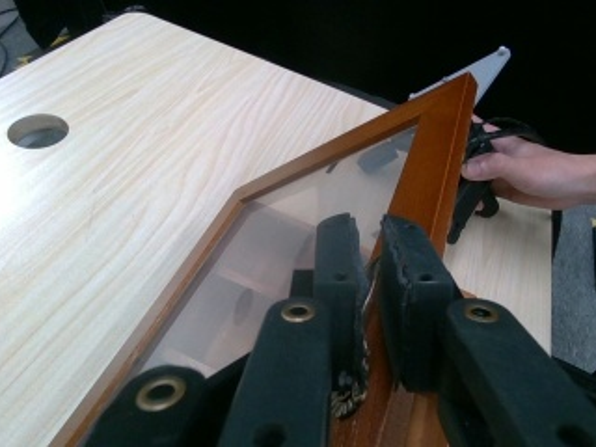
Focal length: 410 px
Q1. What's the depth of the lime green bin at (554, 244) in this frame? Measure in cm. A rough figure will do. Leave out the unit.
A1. No lime green bin in this image

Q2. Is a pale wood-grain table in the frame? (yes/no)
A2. Yes

